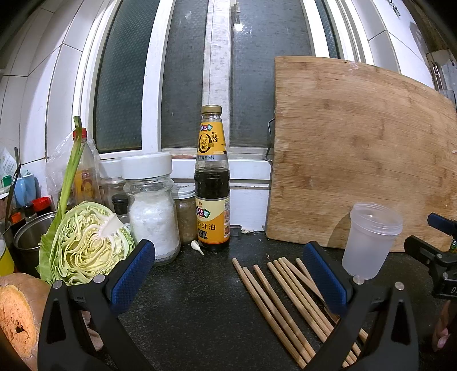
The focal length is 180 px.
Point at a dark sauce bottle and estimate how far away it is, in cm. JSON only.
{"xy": [212, 183], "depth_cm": 26.9}
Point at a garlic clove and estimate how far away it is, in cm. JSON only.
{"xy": [197, 247], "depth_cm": 30.1}
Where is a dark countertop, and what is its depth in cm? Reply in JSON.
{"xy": [194, 300], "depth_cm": 19.1}
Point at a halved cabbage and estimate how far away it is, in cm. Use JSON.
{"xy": [86, 245], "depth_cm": 17.3}
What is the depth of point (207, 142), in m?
0.257
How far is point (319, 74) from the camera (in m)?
0.256
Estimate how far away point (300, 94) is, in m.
0.279
